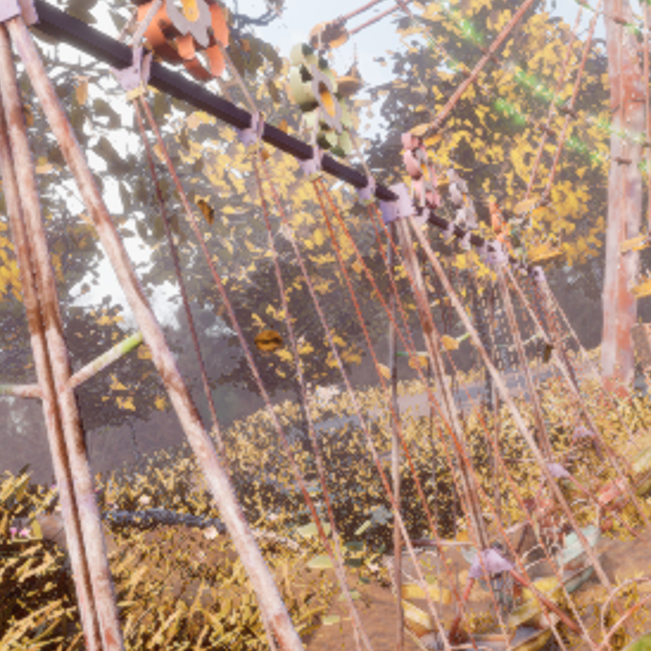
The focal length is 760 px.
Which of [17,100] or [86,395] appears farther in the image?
[86,395]

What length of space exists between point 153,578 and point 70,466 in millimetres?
11883

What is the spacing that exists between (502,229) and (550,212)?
1025 inches

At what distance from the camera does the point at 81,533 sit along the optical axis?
356 centimetres

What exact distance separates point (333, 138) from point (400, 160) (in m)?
35.0

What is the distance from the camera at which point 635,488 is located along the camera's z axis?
17920 mm

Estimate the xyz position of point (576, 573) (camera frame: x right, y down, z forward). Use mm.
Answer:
(4094, 3960, 12012)

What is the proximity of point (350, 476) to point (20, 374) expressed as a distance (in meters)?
30.6

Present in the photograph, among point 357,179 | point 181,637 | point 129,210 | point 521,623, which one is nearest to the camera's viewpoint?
point 357,179

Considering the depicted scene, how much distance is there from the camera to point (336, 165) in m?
7.50

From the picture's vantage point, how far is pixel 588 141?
60.0m

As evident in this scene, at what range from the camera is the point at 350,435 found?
49418 mm

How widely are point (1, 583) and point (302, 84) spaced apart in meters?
7.69

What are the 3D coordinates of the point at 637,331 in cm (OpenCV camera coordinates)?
(1460, 23, 3339)

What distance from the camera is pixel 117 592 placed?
543 inches

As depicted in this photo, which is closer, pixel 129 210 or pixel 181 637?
pixel 181 637

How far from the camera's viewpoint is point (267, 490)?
1442 inches

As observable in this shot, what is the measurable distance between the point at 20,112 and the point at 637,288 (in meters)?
31.9

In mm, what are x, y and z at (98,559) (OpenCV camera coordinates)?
(-902, 959, 3502)

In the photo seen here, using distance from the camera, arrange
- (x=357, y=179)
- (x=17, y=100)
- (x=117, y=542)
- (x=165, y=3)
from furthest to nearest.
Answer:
(x=117, y=542) → (x=357, y=179) → (x=165, y=3) → (x=17, y=100)

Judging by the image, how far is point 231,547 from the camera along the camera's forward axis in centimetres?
1609

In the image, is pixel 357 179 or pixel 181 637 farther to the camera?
pixel 181 637

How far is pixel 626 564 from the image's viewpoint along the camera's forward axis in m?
13.1
